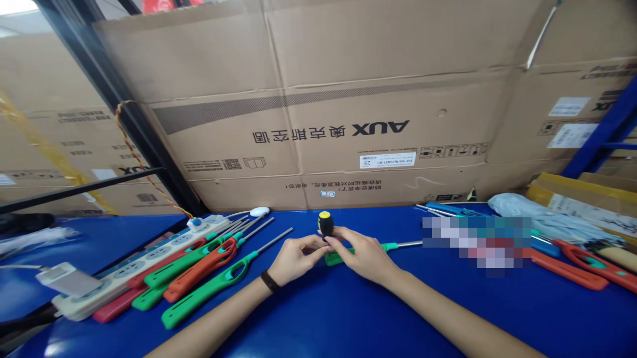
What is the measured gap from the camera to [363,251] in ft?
0.781

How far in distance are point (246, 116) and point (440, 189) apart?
1.990 feet

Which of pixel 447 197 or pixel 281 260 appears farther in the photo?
pixel 447 197

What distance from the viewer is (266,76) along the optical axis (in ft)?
1.129

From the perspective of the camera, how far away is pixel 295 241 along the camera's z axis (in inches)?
10.91

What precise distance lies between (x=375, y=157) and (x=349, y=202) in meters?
0.210

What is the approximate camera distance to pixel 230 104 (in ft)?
1.230

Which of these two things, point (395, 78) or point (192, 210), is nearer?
point (395, 78)

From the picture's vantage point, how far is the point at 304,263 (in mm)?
262

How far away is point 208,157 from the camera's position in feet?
1.479

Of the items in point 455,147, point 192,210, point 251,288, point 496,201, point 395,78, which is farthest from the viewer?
point 192,210

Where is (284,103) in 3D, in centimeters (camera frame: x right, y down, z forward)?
(-9.0, -23.0, 36.9)

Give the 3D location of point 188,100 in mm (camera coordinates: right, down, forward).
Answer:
(-322, -246, 380)

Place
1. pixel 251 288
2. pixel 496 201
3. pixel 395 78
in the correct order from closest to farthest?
pixel 251 288, pixel 395 78, pixel 496 201

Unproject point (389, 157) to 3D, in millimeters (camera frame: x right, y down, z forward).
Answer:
(174, -76, 423)

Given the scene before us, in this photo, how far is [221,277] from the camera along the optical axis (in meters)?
0.297

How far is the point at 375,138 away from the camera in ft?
1.301

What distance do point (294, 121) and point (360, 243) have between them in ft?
1.210

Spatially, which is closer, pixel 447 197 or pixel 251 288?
pixel 251 288

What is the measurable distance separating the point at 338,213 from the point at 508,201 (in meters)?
0.477

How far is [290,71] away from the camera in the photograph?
336mm

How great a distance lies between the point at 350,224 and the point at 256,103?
0.559 m

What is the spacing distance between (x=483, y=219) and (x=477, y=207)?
0.093 metres
